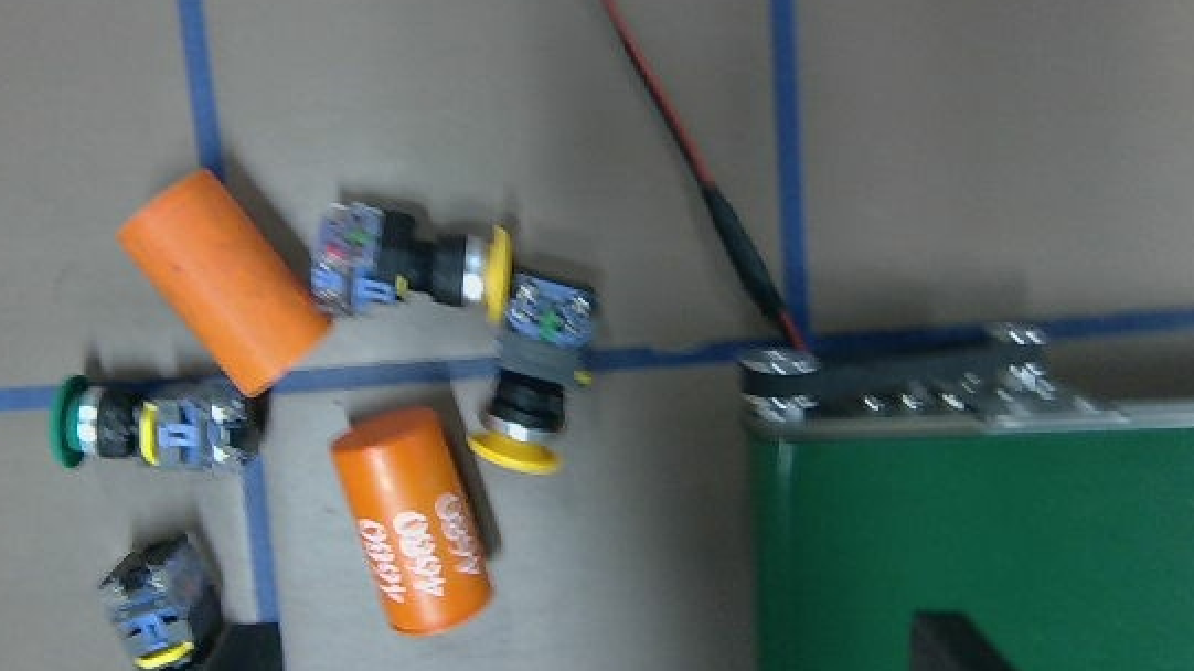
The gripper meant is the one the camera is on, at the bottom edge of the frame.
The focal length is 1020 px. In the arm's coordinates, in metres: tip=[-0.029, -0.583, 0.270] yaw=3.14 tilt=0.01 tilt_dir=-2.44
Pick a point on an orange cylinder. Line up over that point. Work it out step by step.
Orange cylinder: at (190, 237)
Going straight down, the gripper lands at: (540, 351)
Offset right in the image ≈ -0.131 m
Offset up in the image ≈ 0.050 m
Image right, in the arm's axes = (cos(yaw), sin(yaw)) = (cos(3.14), sin(3.14)) = (-1.000, 0.002)
Image up, in the arm's axes = (-sin(yaw), cos(yaw)) = (-0.002, -1.000)
Move = offset right * image right + offset up * image up = -0.131 * (-1.000, 0.002) + 0.050 * (-0.002, -1.000) = (0.131, -0.050) m
New position = tip + move = (-0.029, -0.583) + (0.131, -0.050) = (0.102, -0.633) m
Distance to move = sqrt(0.131^2 + (-0.050)^2) = 0.140 m
Lined up before the move (within 0.02 m)? 0.140 >= 0.02, so no
